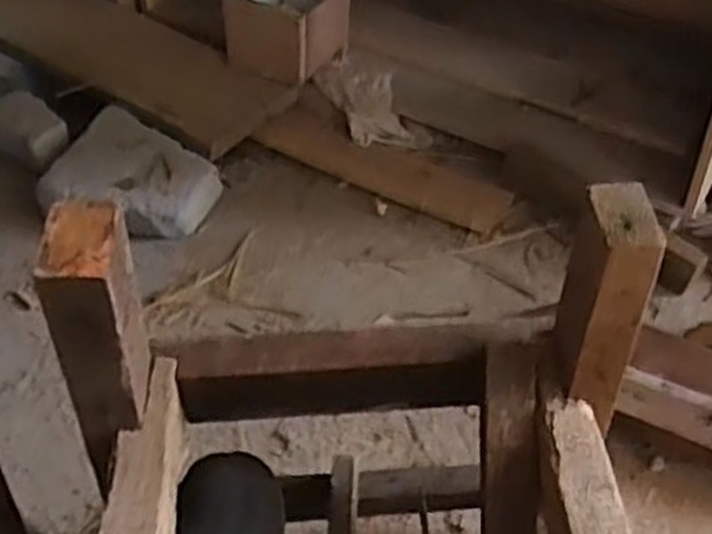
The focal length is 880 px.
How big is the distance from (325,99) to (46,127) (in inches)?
15.44

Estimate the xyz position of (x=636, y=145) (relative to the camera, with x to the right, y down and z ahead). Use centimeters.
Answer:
(37.8, -16.3, 117.3)

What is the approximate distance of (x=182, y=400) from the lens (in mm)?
621

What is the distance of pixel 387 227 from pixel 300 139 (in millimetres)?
213

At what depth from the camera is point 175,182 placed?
114.1cm

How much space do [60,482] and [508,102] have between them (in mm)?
793

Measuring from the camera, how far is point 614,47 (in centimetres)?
130.8

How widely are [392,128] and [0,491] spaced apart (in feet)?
2.580

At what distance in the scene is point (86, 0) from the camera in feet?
4.314

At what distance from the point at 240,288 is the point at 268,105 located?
34.2 cm

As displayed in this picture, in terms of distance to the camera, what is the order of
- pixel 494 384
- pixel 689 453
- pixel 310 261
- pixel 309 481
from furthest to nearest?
pixel 310 261
pixel 689 453
pixel 309 481
pixel 494 384

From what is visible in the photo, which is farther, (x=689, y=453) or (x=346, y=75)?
(x=346, y=75)

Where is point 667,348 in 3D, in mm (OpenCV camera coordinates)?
(333, 88, 930)

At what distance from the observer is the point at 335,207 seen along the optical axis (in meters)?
1.199

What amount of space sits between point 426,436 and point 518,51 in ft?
2.309

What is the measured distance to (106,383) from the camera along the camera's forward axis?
0.547 m

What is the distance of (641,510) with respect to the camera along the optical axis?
859 mm

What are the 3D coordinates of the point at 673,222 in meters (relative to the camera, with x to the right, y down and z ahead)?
(0.404, -0.057, 1.105)

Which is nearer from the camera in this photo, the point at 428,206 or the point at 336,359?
the point at 336,359

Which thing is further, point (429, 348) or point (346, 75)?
point (346, 75)

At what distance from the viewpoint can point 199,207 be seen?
1147 mm

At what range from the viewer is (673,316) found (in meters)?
1.027

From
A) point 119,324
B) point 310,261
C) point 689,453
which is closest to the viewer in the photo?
point 119,324
